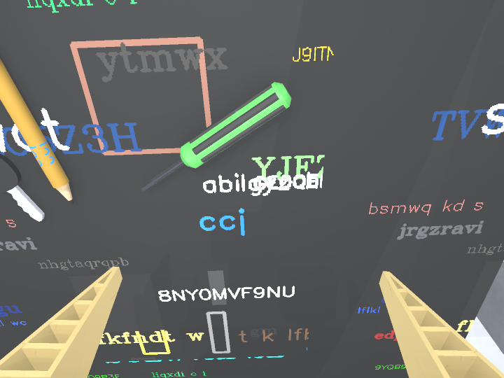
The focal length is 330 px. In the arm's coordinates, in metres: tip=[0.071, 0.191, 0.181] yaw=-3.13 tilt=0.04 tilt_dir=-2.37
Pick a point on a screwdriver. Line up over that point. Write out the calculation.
Screwdriver: at (231, 128)
Where the gripper would land: (249, 175)
Error right in the image ≈ -0.011 m
Error up in the image ≈ 0.037 m
Image right, in the arm's axes = (cos(yaw), sin(yaw)) = (cos(-3.13), sin(-3.13)) = (-1.000, -0.012)
Image up, in the arm's axes = (-sin(yaw), cos(yaw)) = (0.012, -1.000)
Move = error right × image right + error up × image up = -0.011 × (-1.000, -0.012) + 0.037 × (0.012, -1.000) = (0.011, -0.037) m
New position = tip + move = (0.071, 0.191) + (0.011, -0.037) = (0.082, 0.154) m
Distance to move = √(0.011² + (-0.037)²) = 0.039 m
Lined up before the move (within 0.02 m)? 0.039 ≥ 0.02, so no
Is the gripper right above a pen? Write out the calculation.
Pen: at (32, 134)
Where the gripper would land: (249, 175)
Error right in the image ≈ -0.121 m
Error up in the image ≈ 0.030 m
Image right, in the arm's axes = (cos(yaw), sin(yaw)) = (cos(-3.13), sin(-3.13)) = (-1.000, -0.012)
Image up, in the arm's axes = (-sin(yaw), cos(yaw)) = (0.012, -1.000)
Move = error right × image right + error up × image up = -0.121 × (-1.000, -0.012) + 0.030 × (0.012, -1.000) = (0.121, -0.029) m
New position = tip + move = (0.071, 0.191) + (0.121, -0.029) = (0.192, 0.162) m
Distance to move = √(0.121² + (-0.029)²) = 0.124 m
Lined up (within 0.02 m)? 0.124 ≥ 0.02, so no
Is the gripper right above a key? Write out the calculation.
Key: at (12, 187)
Where the gripper would land: (249, 175)
Error right in the image ≈ -0.148 m
Error up in the image ≈ -0.007 m
Image right, in the arm's axes = (cos(yaw), sin(yaw)) = (cos(-3.13), sin(-3.13)) = (-1.000, -0.012)
Image up, in the arm's axes = (-sin(yaw), cos(yaw)) = (0.012, -1.000)
Move = error right × image right + error up × image up = -0.148 × (-1.000, -0.012) + (-0.007) × (0.012, -1.000) = (0.148, 0.009) m
New position = tip + move = (0.071, 0.191) + (0.148, 0.009) = (0.219, 0.200) m
Distance to move = √(0.148² + 0.009²) = 0.148 m
Lined up (within 0.02 m)? 0.148 ≥ 0.02, so no
